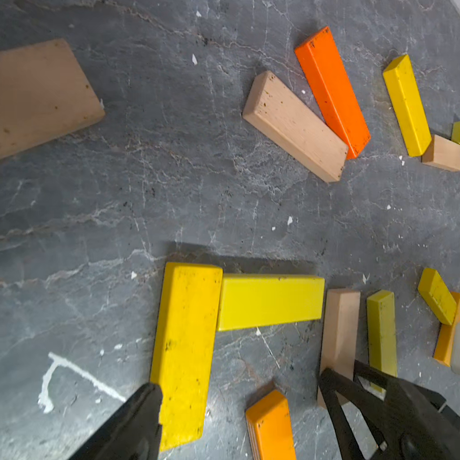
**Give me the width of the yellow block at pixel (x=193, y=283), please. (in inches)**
About 1.2 inches.

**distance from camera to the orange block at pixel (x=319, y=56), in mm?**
About 212 millimetres.

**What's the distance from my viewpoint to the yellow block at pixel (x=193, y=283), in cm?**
About 15.9 centimetres.

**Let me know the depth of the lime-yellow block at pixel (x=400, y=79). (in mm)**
About 280 millimetres.

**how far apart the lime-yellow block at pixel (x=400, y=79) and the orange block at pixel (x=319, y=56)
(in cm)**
About 11.1 centimetres.

